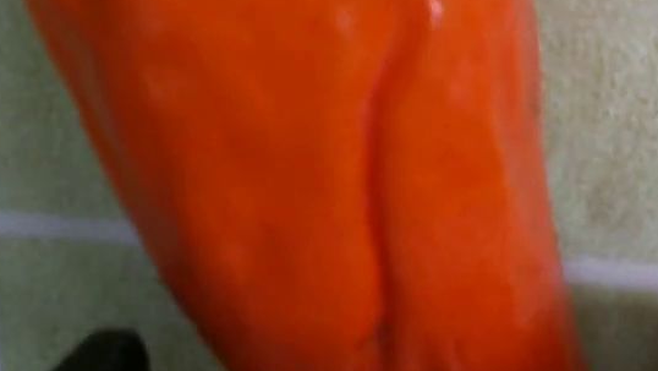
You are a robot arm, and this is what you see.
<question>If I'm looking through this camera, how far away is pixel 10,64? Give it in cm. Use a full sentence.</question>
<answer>Along the camera's viewing axis, pixel 10,64 is 10.9 centimeters out.</answer>
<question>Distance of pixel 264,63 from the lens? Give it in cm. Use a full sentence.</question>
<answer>In camera coordinates, pixel 264,63 has a depth of 7.5 centimeters.</answer>
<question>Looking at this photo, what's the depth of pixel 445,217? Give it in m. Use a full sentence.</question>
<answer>Pixel 445,217 sits 0.080 meters from the camera.</answer>
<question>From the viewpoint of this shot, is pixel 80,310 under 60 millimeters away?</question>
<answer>no</answer>
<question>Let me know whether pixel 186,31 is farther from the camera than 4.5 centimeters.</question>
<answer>yes</answer>
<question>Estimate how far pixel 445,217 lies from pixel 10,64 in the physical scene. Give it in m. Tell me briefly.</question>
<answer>Straight-line distance, pixel 10,64 to pixel 445,217: 0.051 meters.</answer>
